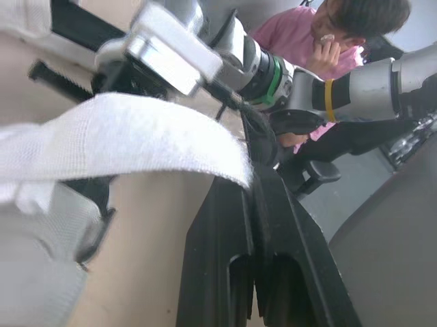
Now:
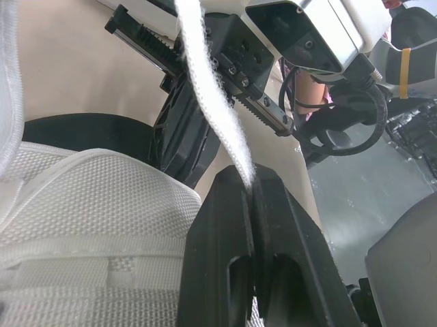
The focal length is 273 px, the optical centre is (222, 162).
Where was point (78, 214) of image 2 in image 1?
out of view
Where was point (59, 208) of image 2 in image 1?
out of view
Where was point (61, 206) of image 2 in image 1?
out of view
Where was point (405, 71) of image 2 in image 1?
[329, 99]
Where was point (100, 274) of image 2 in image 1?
out of view
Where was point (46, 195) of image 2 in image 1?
out of view
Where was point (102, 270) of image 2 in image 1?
out of view
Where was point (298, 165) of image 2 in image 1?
hidden
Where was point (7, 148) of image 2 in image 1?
out of view
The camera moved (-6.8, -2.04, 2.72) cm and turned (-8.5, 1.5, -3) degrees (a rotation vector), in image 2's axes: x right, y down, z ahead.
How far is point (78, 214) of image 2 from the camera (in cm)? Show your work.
In image 1: out of view, so can't triangulate
Estimated depth ≈ 8.5 cm
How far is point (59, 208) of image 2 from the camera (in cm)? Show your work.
In image 1: out of view, so can't triangulate
Estimated depth ≈ 8.5 cm
